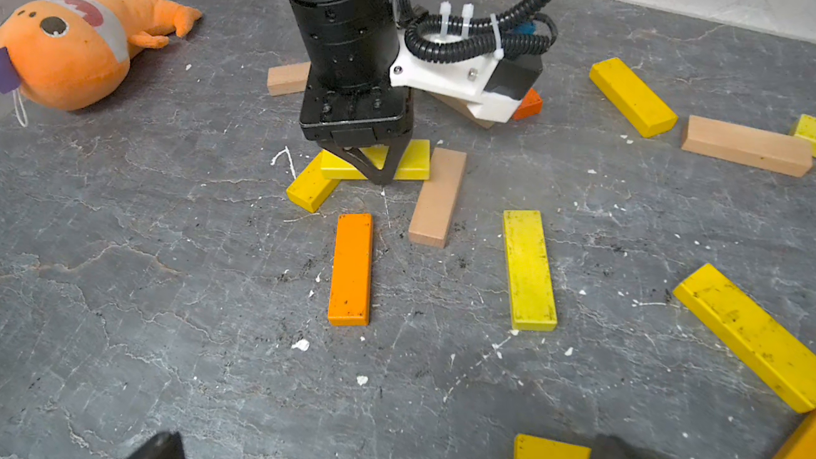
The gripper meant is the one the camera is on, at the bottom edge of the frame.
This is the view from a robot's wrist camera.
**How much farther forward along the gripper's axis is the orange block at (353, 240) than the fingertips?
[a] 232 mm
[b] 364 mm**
[a] 232 mm

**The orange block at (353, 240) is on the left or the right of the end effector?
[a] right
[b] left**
[b] left

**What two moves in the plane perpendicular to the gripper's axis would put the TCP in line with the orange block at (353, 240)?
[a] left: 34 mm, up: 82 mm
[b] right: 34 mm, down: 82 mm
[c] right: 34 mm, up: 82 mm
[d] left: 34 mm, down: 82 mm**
[d] left: 34 mm, down: 82 mm

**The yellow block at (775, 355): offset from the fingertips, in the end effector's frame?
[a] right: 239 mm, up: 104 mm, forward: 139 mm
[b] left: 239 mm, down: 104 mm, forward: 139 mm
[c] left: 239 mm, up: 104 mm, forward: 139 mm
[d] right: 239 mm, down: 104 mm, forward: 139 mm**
[d] right: 239 mm, down: 104 mm, forward: 139 mm

